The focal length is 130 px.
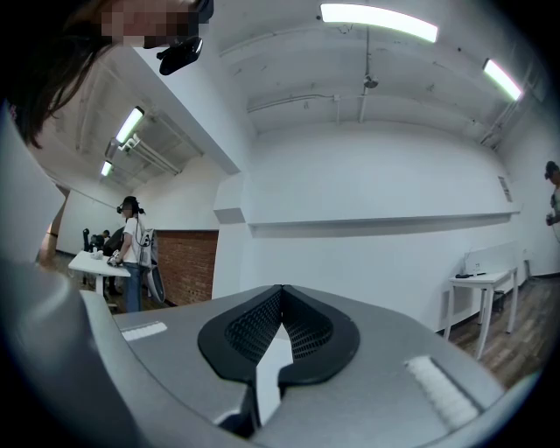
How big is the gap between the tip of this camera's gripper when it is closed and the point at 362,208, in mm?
1395

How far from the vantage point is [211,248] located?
5.734 feet

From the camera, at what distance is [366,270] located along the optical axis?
1.171 m

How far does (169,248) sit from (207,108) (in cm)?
238.6

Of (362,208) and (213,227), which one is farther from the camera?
(213,227)

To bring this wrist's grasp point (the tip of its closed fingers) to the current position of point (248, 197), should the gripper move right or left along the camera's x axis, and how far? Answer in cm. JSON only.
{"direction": "left", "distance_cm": 40.6}

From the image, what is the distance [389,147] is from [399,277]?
158.8 centimetres

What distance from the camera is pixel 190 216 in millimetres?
1925

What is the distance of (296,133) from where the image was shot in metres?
1.765

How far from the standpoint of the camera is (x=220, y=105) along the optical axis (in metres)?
1.087

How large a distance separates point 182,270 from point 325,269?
2166mm

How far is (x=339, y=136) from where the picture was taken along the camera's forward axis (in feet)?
5.076

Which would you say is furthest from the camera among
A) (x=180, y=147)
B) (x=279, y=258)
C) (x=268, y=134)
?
(x=180, y=147)

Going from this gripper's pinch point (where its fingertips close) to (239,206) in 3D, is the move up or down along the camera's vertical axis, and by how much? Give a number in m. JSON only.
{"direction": "up", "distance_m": 0.210}

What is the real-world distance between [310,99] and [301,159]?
0.902 metres

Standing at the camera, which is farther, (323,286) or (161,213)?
(161,213)

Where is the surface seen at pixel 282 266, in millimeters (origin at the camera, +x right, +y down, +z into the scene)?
(2, 508, 1434)

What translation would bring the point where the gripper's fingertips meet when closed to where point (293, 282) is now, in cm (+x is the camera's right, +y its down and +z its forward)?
(13.2, 60.7, 124.1)

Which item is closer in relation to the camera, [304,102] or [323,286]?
[323,286]

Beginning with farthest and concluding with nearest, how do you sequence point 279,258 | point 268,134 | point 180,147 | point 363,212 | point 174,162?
point 174,162 → point 180,147 → point 268,134 → point 279,258 → point 363,212

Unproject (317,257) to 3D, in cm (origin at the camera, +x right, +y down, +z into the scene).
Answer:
(37.6, 39.1, 135.8)

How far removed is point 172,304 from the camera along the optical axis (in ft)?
5.431

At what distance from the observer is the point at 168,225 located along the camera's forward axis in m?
2.062

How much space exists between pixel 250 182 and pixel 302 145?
870 mm

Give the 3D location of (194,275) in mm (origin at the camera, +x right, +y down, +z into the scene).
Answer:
(-1317, 815, 1696)

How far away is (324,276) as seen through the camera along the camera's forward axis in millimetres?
1281

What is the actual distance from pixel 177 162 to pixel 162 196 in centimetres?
89.7
